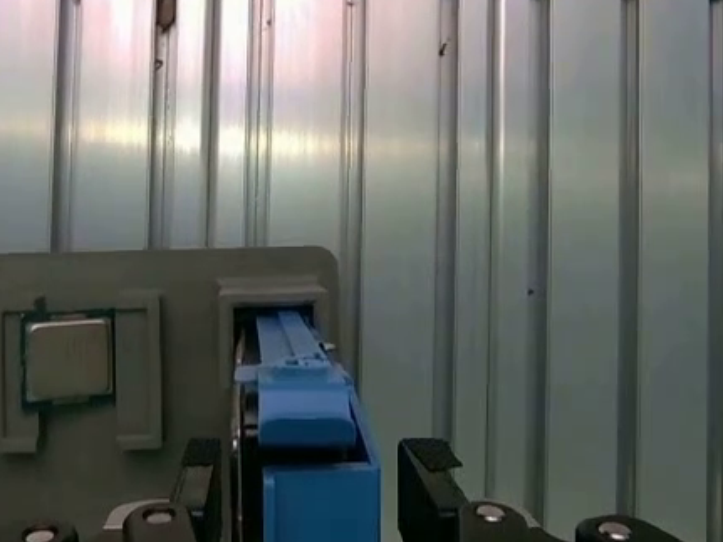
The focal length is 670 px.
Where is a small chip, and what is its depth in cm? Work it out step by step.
Pixel: (66, 351)
Opposite edges: (25, 363), (112, 360)
Size in the image = √((112 - 25)² + (363 - 360)²) = 87 px
Physical size ≈ 3.2 cm
Distance = focal length × physical size / size in the image = 670 × 3.2 / 87 = 24.6 cm
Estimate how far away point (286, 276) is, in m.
0.266
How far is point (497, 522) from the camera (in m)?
0.107
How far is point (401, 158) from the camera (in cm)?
28.1
